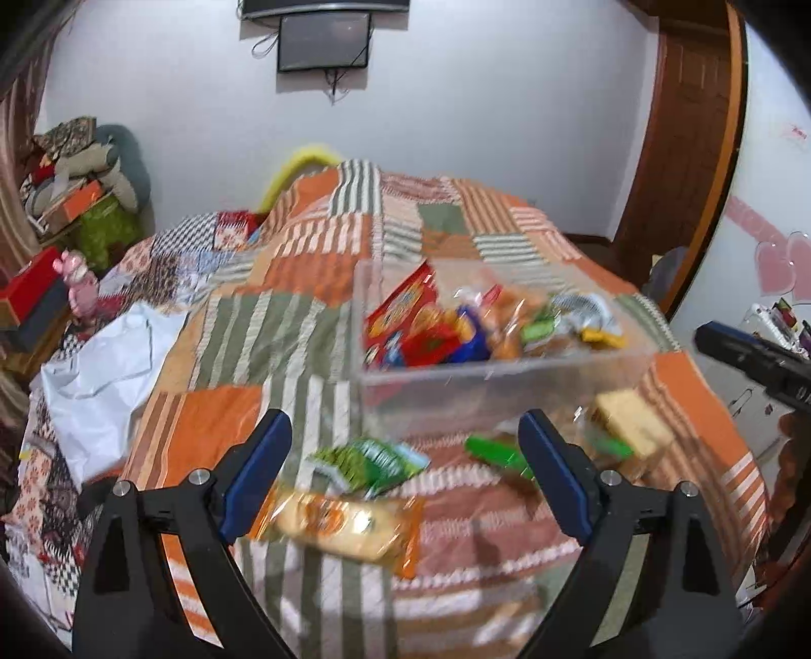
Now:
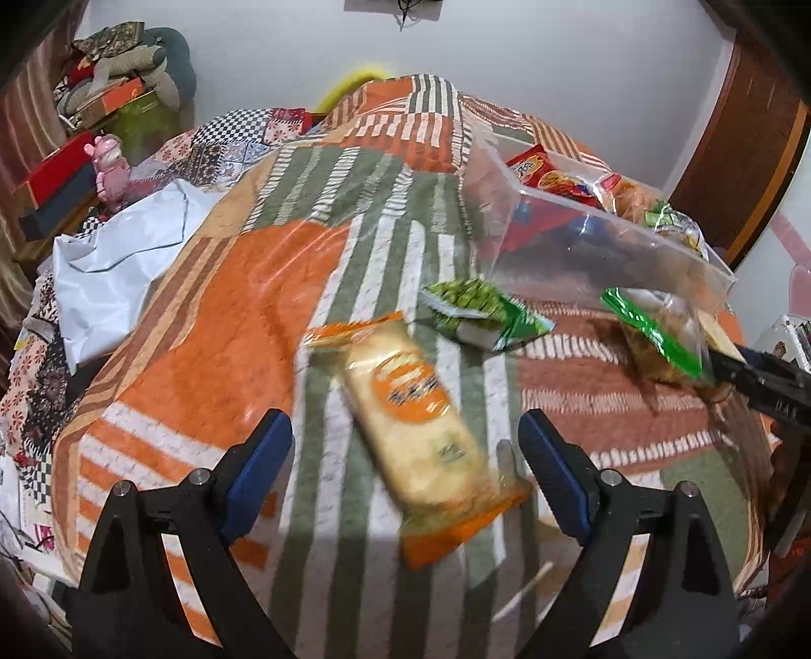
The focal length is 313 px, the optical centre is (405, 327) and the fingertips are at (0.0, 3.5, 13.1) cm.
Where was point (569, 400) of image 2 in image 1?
[437, 528]
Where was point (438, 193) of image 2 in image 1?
[339, 333]
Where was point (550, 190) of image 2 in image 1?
[413, 341]
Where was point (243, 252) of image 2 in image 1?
[190, 413]
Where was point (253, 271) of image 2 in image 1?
[199, 433]
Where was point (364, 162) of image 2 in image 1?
[274, 311]
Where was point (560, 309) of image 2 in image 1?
[441, 442]
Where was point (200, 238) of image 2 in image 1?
[159, 392]
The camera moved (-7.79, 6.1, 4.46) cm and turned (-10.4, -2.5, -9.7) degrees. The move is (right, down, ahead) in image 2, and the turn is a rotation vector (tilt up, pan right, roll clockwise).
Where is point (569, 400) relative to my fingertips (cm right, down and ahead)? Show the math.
Same point in image 1: (437, 528)
Lens distortion: too large to triangulate
Depth by eye ≈ 14.6 cm
Right of the camera ≈ 8.7 cm
Down from the camera ≈ 3.8 cm
Offset = (right, down, depth) − fingertips = (8.7, 3.8, 14.6) − (0.0, 3.5, 13.1) = (8.7, 0.3, 1.5) cm
Would the fingertips close on that exact spot? no
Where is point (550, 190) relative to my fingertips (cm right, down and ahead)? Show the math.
Same point in image 1: (413, 341)
Lens distortion: too large to triangulate
Depth by eye ≈ 18.5 cm
Right of the camera ≈ 10.0 cm
Down from the camera ≈ -9.5 cm
Offset = (right, down, depth) − fingertips = (10.0, -9.5, 18.5) − (0.0, 3.5, 13.1) = (10.0, -13.0, 5.4) cm
Would the fingertips close on that exact spot? no
